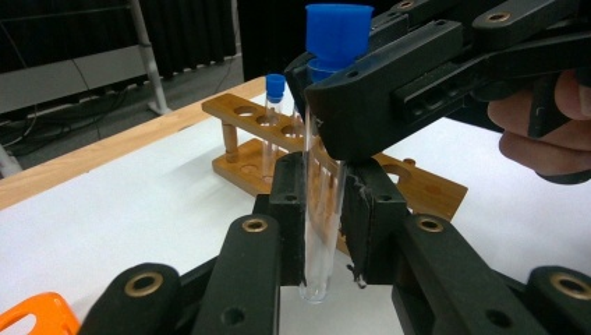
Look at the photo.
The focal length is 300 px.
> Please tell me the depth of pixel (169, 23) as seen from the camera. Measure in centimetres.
207.3 cm
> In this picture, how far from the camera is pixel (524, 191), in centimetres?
32.6 cm
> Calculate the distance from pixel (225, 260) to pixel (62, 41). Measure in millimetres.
2092 mm
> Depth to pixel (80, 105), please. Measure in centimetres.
186.7 cm
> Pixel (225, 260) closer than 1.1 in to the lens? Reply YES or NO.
NO
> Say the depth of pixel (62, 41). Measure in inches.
63.0 in
